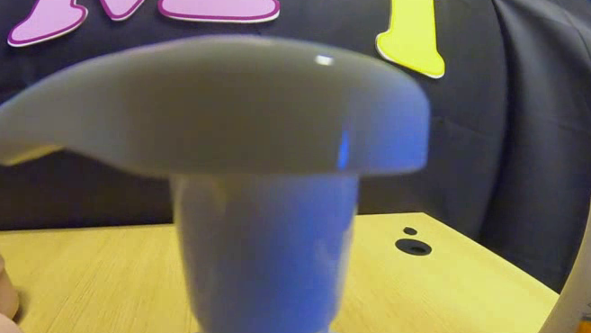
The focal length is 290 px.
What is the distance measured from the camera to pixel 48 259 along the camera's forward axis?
0.269 metres

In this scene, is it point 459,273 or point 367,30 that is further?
point 367,30

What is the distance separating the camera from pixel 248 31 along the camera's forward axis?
13.58 inches

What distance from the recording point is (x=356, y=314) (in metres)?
0.239

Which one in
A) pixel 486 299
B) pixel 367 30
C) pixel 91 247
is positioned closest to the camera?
pixel 486 299

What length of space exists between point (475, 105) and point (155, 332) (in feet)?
2.205

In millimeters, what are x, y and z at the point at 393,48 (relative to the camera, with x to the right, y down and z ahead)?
(158, -227, 421)

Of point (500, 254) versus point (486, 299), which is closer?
point (486, 299)

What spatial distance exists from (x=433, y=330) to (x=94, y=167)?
18.43 inches

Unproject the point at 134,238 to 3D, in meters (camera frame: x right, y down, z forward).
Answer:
(-0.233, 0.108, 0.363)

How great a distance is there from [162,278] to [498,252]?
730 mm

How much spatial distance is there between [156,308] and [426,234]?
0.427 meters

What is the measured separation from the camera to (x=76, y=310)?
0.625ft

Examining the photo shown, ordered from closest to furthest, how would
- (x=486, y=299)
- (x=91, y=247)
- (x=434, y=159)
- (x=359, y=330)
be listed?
(x=359, y=330), (x=486, y=299), (x=91, y=247), (x=434, y=159)

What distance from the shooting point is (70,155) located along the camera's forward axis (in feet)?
1.046

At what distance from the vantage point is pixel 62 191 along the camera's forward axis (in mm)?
333

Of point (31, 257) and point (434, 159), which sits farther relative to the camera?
point (434, 159)

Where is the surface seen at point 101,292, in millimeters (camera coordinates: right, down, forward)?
(-207, 139, 231)

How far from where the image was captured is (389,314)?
0.239m

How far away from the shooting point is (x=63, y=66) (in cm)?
26.6

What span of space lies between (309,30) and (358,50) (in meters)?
0.082

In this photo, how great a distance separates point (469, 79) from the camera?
1.608 ft

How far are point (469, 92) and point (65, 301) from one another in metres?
0.738
